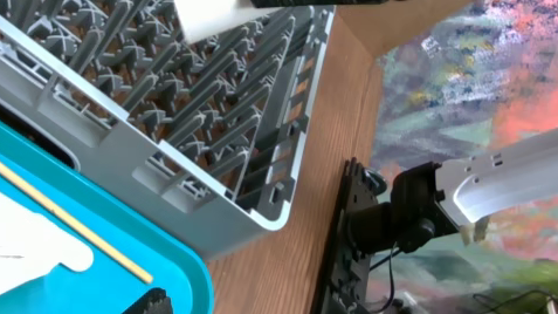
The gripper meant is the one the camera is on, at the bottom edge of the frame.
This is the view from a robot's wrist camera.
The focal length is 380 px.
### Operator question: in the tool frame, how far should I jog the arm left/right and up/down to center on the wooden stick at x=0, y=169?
Left: 193 millimetres and down: 54 millimetres.

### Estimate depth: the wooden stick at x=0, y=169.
291 millimetres.

